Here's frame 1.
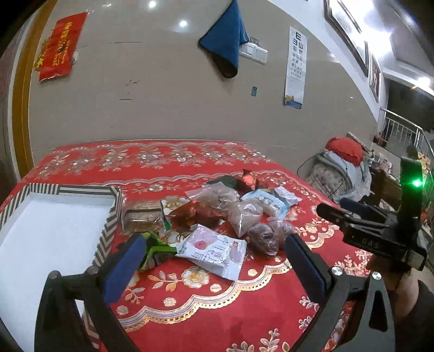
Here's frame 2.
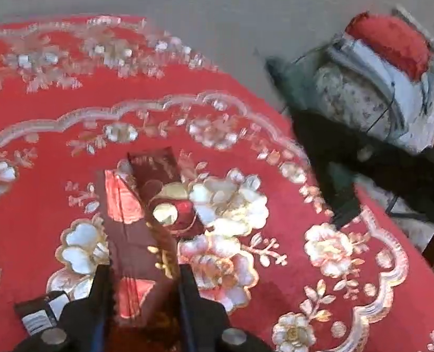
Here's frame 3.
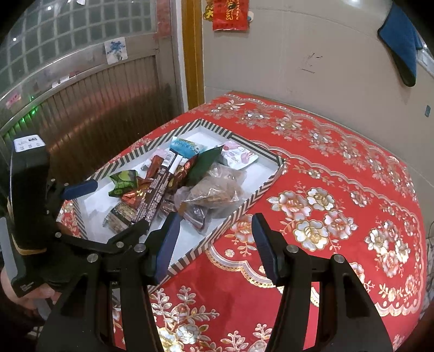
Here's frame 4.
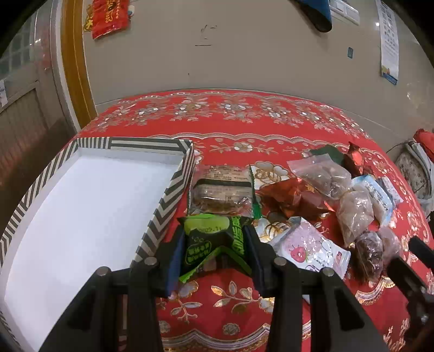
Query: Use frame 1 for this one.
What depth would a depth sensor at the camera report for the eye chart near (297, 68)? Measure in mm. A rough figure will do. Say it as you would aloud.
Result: seven hundred three millimetres
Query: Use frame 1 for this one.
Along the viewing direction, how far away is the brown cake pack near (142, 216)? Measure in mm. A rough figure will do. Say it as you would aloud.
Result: one hundred ninety-nine millimetres
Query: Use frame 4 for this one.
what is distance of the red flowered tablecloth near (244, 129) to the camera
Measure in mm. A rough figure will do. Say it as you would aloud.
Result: two hundred seventy-four millimetres
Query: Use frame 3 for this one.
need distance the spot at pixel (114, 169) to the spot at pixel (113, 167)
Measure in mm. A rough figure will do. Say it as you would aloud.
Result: five millimetres
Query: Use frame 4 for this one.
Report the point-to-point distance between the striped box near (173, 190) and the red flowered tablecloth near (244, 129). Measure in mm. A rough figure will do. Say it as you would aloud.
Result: one hundred ninety millimetres
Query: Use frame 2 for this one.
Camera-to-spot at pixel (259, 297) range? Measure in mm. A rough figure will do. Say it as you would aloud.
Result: one hundred eighty-three millimetres
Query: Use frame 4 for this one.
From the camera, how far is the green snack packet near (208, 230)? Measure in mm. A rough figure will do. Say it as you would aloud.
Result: one hundred one millimetres
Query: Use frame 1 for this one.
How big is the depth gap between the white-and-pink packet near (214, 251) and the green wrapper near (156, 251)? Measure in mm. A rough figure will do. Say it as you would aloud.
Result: twenty-four millimetres
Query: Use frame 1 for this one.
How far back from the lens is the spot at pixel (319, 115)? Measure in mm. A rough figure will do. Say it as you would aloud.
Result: nine hundred seventy-two millimetres
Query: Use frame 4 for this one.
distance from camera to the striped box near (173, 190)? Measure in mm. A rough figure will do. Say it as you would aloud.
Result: one hundred thirty-nine millimetres
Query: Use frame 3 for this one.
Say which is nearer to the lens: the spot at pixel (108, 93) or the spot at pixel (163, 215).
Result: the spot at pixel (163, 215)
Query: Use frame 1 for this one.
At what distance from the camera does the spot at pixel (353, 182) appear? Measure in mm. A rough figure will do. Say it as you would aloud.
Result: nine hundred fifty-three millimetres
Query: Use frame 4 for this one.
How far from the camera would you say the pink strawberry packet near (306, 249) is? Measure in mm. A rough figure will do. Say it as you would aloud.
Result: one hundred eleven millimetres
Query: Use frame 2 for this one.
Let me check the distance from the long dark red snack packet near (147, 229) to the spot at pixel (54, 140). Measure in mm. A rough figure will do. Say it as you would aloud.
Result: one hundred sixty-two millimetres
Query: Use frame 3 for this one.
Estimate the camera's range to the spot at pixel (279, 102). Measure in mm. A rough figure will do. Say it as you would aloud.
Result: five hundred seventy millimetres
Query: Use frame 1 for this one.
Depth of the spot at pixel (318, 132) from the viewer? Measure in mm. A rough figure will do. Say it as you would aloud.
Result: one thousand fifty-four millimetres
